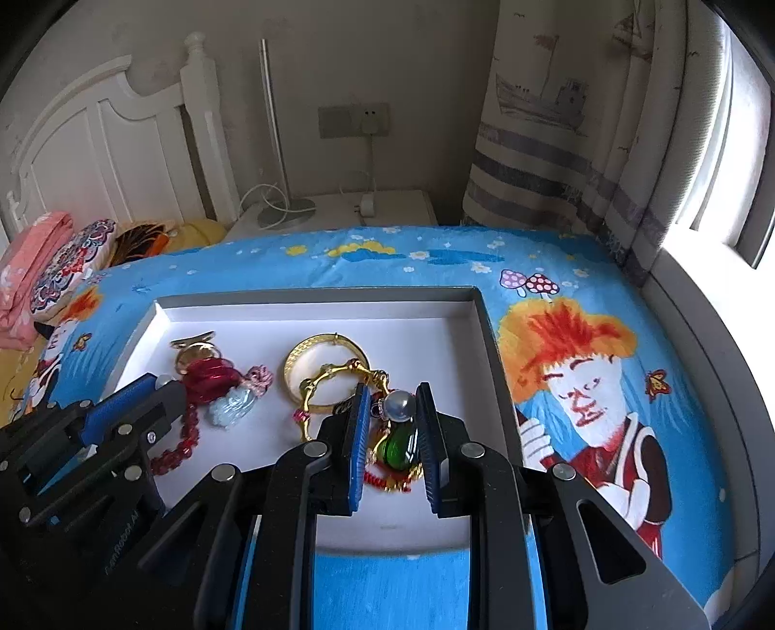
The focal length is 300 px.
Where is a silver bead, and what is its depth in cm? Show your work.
Pixel: (399, 405)
Edge pixels: (399, 390), (399, 422)
Span in the image = 422 - 390 = 32 px
Physical span ≈ 1.4 cm
Depth = focal length · physical span / span in the image = 300 · 1.4 / 32 = 13.1 cm
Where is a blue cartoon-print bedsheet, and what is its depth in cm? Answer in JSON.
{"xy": [601, 388], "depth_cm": 18.5}
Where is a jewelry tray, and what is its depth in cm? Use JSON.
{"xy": [415, 333], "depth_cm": 22.3}
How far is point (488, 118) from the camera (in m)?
0.430
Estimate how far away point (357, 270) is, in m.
0.279
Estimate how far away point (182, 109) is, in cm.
49.9
